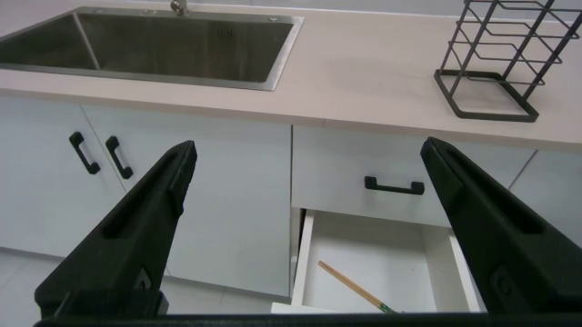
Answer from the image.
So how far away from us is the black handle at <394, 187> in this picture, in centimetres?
It's roughly 50.8 centimetres from the lens.

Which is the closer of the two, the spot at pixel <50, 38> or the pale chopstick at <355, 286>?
the pale chopstick at <355, 286>

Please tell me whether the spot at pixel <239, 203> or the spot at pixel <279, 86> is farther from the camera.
That's the spot at pixel <239, 203>.

